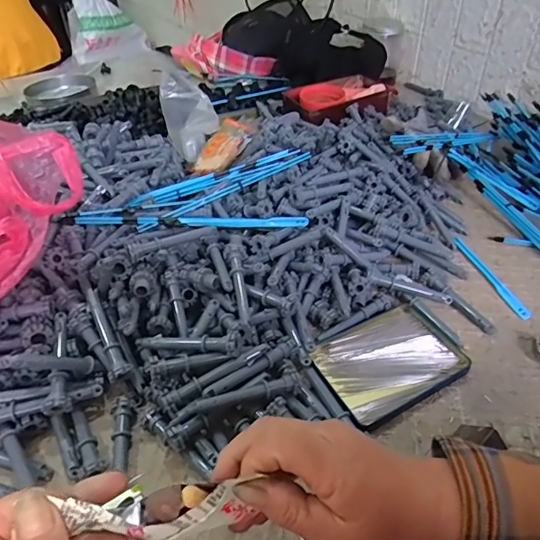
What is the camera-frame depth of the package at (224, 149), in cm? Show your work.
Edge pixels: (241, 121), (201, 174)
Real size across the line of sight ≈ 9.4 cm
Size in pixels = sqrt((241 - 201)^2 + (174 - 121)^2) = 66 px
Focal length ≈ 460 px
Depth = focal length * real size / size in pixels = 460 * 9.4 / 66 = 65.5 cm
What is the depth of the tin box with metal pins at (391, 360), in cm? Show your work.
Edge pixels: (336, 396), (444, 333)
Real size across the line of sight ≈ 12.0 cm
Size in pixels = sqrt((444 - 336)^2 + (396 - 333)^2) = 125 px
Depth = focal length * real size / size in pixels = 460 * 12.0 / 125 = 44.2 cm
